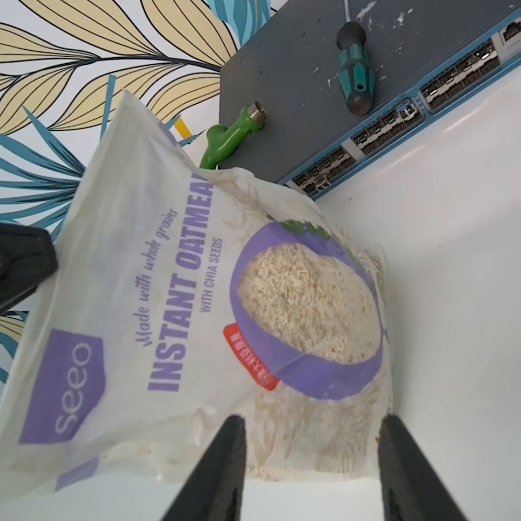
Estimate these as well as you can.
Prompt: If the gripper's shell got scuffed by the purple tag at (62,389), which side, right or left in the camera's view, would the scuff most likely be on?
Response: left

Prompt: For a grab at the centre of this view, which way would the grab be too far relative to the purple tag at (62,389), left or right?
Response: right

